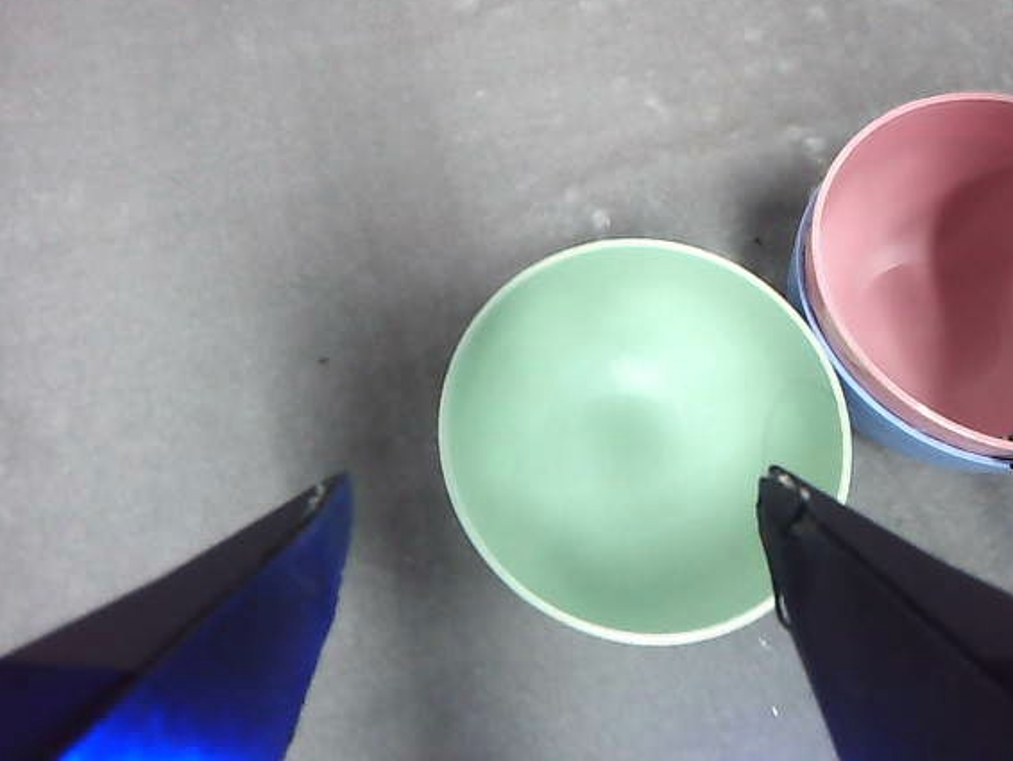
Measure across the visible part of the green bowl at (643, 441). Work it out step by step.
True size ≈ 15.1 cm
Opposite edges: (529, 602), (749, 275)
Size in pixels = √((749 − 529)² + (602 − 275)²) = 394 px
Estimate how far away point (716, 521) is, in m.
0.331
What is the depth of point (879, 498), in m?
0.368
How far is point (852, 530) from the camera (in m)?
0.106
